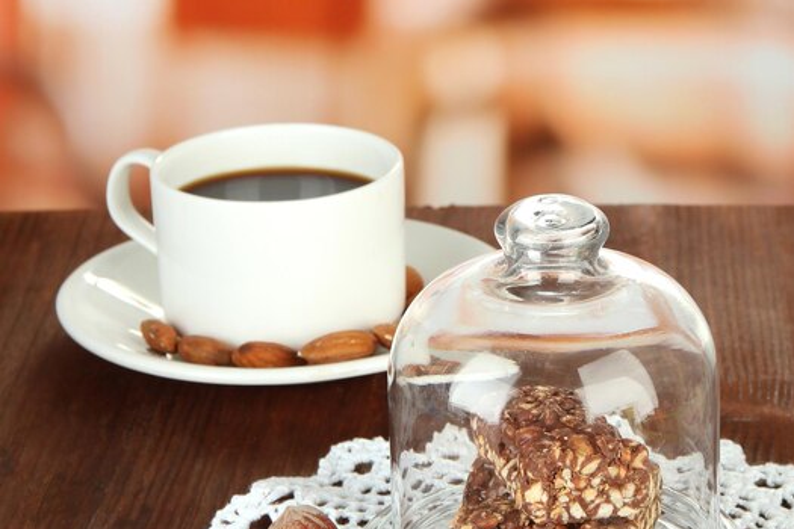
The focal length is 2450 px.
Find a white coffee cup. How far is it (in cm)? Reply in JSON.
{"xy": [272, 239], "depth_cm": 82.6}
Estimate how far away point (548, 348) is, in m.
0.693
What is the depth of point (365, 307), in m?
0.845
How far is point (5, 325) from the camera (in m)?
0.887
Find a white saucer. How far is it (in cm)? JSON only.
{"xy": [135, 300], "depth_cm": 89.0}
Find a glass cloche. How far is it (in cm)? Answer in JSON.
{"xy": [555, 445], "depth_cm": 66.2}
